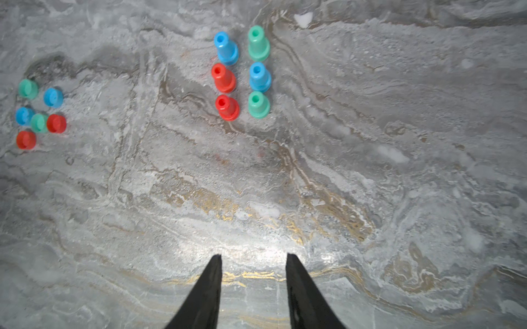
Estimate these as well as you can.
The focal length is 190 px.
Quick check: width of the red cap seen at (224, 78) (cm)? 2.4 cm
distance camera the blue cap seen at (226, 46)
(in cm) 20.4 cm
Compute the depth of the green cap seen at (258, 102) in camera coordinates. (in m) 0.194 m
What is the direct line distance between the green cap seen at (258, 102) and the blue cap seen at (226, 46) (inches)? 2.8 in
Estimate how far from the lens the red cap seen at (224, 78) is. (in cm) 20.5 cm
